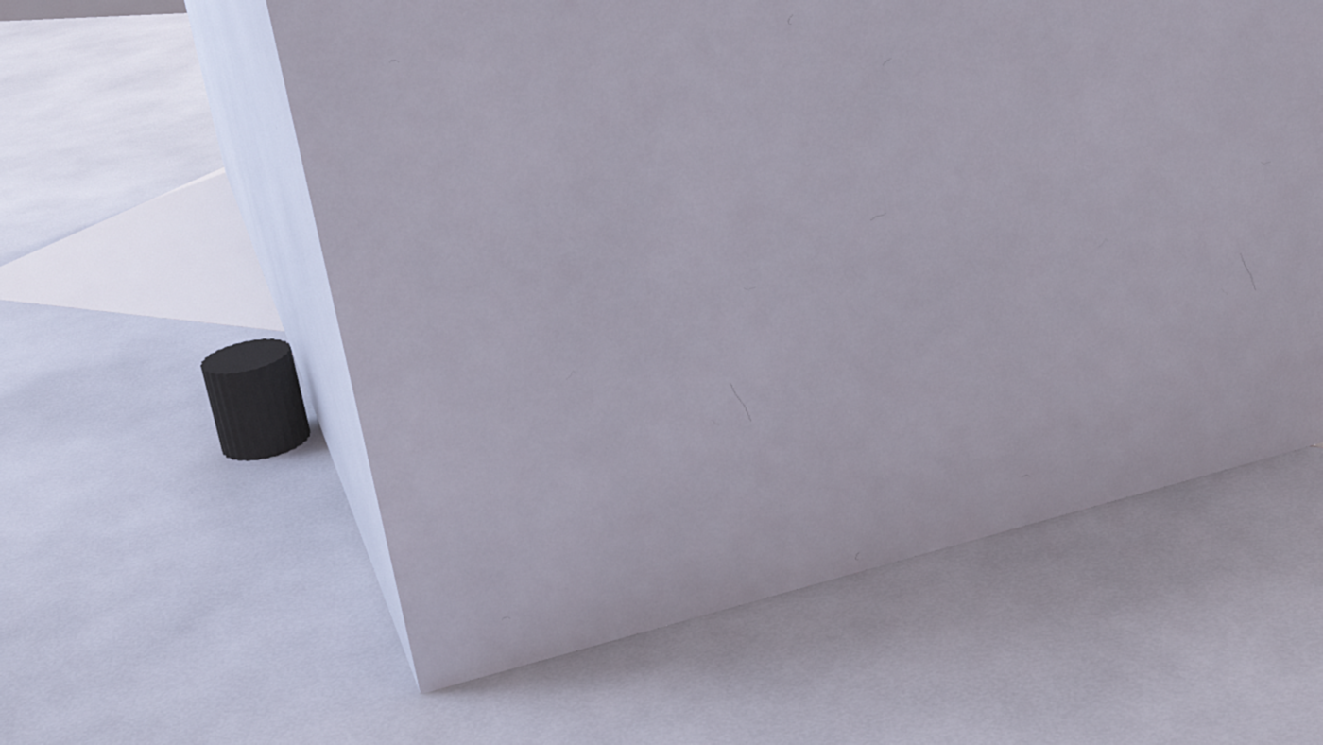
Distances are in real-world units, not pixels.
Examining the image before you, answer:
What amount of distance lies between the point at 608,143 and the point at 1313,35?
133 millimetres

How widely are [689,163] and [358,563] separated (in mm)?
122

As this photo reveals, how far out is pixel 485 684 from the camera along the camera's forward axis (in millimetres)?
358

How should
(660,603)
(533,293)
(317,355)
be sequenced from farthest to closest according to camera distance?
1. (317,355)
2. (660,603)
3. (533,293)

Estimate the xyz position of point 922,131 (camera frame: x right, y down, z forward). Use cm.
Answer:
(4.5, -4.2, 35.0)

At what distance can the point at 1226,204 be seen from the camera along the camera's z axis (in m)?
0.372

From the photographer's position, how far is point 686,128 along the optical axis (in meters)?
0.338

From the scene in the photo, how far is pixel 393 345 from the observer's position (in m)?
0.335

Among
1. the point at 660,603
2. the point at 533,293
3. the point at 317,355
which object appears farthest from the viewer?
the point at 317,355

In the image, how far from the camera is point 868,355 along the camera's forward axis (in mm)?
361

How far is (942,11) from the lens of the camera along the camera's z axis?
34.4 cm

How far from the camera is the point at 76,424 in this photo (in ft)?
1.666

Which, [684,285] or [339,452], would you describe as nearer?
[684,285]

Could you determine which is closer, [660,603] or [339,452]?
[660,603]

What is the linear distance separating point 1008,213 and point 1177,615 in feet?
0.251

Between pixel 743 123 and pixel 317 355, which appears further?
pixel 317 355

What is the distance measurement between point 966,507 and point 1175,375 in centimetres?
4.7

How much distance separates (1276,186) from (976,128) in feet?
0.208

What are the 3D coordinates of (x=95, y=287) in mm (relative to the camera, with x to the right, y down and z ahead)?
(-172, -26, 613)

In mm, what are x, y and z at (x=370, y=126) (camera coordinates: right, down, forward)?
(-47, -39, 322)

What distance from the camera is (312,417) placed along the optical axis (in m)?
0.489

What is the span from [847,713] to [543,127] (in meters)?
0.109

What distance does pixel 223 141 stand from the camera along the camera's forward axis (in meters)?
0.658
